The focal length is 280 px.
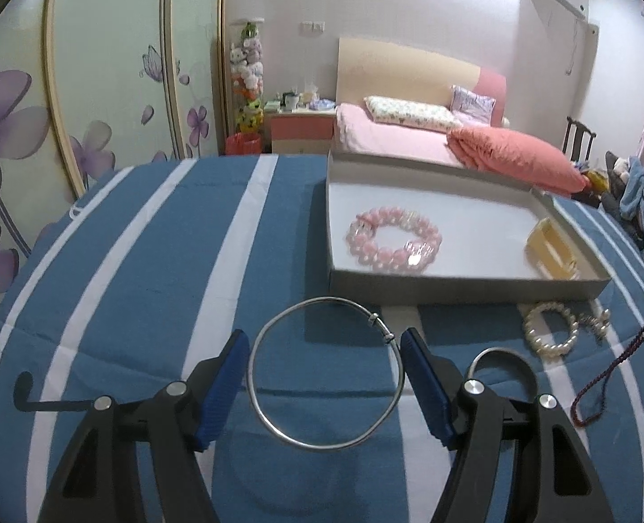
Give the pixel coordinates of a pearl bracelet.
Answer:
(551,353)

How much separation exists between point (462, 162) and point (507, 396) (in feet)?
4.640

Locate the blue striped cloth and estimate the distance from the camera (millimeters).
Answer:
(148, 287), 196 millimeters

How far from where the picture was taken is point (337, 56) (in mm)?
1644

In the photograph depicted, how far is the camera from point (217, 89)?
1654 millimetres

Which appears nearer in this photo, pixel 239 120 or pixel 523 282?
pixel 523 282

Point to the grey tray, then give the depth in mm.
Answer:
(461,287), 178 mm

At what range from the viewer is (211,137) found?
171.5 cm

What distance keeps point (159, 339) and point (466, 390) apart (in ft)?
0.603

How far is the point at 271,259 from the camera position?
0.743 feet

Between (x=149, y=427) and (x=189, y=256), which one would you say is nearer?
(x=149, y=427)

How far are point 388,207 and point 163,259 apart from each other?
223 millimetres

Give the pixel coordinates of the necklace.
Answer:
(618, 363)

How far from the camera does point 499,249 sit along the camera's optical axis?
0.828 feet

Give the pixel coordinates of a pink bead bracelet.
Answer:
(381,260)

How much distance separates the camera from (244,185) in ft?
1.042

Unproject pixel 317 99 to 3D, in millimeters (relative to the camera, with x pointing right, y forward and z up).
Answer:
(-39, 1792, 1209)

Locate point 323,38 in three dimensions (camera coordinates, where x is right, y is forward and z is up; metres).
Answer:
(0.000, 1.539, 1.655)

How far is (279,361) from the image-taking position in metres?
0.161

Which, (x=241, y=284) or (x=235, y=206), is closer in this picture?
(x=241, y=284)

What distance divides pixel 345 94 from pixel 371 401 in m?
2.133

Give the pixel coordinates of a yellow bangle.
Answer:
[551,251]

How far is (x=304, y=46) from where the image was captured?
1581 mm
